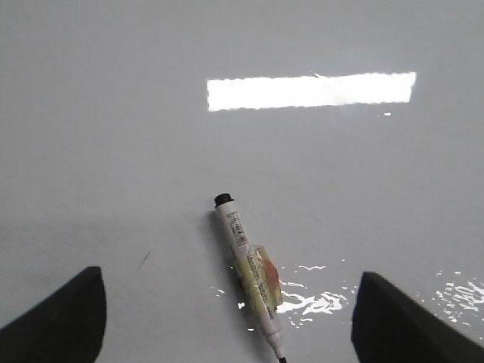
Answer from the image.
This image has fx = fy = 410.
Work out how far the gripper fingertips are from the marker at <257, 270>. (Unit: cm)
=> 18.5
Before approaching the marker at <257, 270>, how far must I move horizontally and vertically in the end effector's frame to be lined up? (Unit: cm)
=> right: 2.1 / down: 9.3
